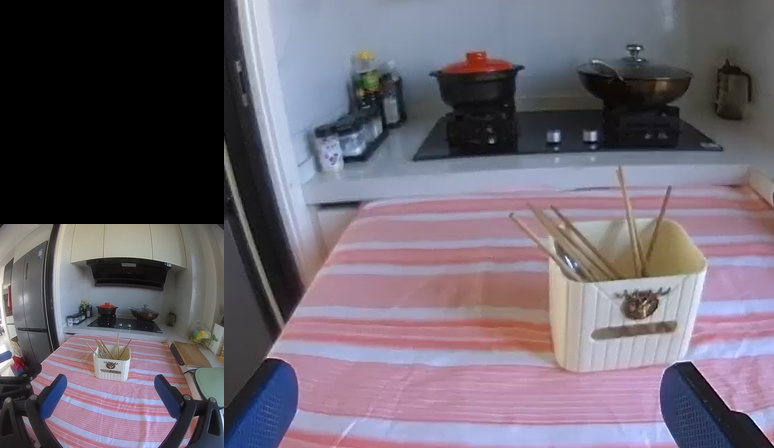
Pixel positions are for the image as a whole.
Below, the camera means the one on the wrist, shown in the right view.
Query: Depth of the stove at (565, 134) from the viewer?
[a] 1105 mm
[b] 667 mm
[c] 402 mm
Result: a
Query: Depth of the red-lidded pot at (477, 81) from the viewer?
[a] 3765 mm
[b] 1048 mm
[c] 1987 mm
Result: b
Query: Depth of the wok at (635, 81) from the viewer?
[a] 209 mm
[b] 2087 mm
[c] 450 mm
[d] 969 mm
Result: d
